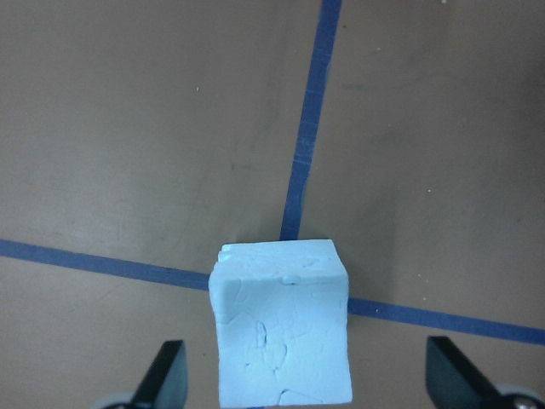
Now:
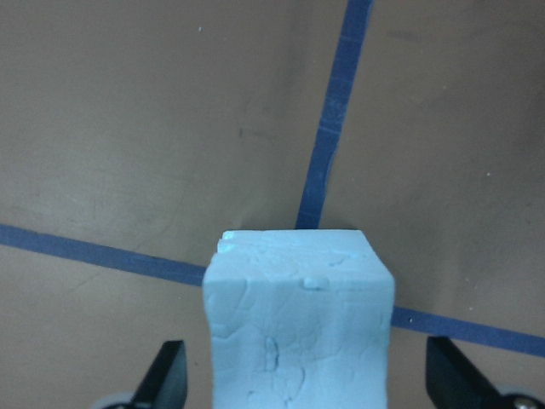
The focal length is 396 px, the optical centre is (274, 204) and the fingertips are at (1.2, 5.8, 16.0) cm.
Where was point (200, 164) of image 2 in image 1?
[202, 193]
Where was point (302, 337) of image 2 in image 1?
[283, 321]
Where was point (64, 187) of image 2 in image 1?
[94, 215]
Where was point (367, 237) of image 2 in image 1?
[335, 244]
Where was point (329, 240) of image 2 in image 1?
[305, 248]
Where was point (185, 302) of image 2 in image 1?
[193, 304]
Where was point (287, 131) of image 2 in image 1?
[269, 164]
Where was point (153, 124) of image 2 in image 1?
[164, 163]
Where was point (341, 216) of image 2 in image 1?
[315, 229]
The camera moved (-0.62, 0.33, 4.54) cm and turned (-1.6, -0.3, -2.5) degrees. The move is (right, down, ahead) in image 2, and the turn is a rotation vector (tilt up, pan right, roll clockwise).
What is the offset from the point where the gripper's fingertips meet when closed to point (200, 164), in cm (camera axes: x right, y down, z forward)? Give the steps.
In image 1: (202, 193)
Lens distortion: small
Without the rotation = (202, 193) rotated by (1.6, 0.3, 2.5) degrees = (205, 179)
Disparity in y = 179 - 164 = 15 px
Pixels from centre = 179 - 204 = -25 px
Depth = (focal length * move down - pixels from centre * move ahead) / disparity = (396 * 0.33 - (-25) * 4.54) / 15 = (130.68 - (-113.5)) / 15 = 244.18 / 15 = 16.3 cm
Right of the camera = (x - centre x) * depth / focal length = (200 - 274) * 16.3 / 396 = -3.0 cm
Down from the camera = (y - centre y) * depth / focal length = (164 - 204) * 16.3 / 396 = -1.6 cm
Offset = (right, down, depth) - fingertips = (-3.0, -1.6, 16.3) - (1.2, 5.8, 16.0) = (-4.2, -7.4, 0.3) cm
Would closing now pinch that exact spot? no
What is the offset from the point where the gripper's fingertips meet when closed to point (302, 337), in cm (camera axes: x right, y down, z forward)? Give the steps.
In image 1: (283, 321)
Lens distortion: small
Without the rotation = (283, 321) rotated by (1.6, 0.3, 2.5) degrees = (280, 309)
Disparity in y = 309 - 337 = -28 px
Pixels from centre = 309 - 204 = 105 px
Depth = (focal length * move down - pixels from centre * move ahead) / disparity = (396 * 0.33 - 105 * 4.54) / (-28) = (130.68 - 476.7) / (-28) = -346.02 / (-28) = 12.4 cm
Right of the camera = (x - centre x) * depth / focal length = (302 - 274) * 12.4 / 396 = 0.9 cm
Down from the camera = (y - centre y) * depth / focal length = (337 - 204) * 12.4 / 396 = 4.2 cm
Offset = (right, down, depth) - fingertips = (0.9, 4.2, 12.4) - (1.2, 5.8, 16.0) = (-0.3, -1.6, -3.6) cm
Would closing now pinch that exact spot? no
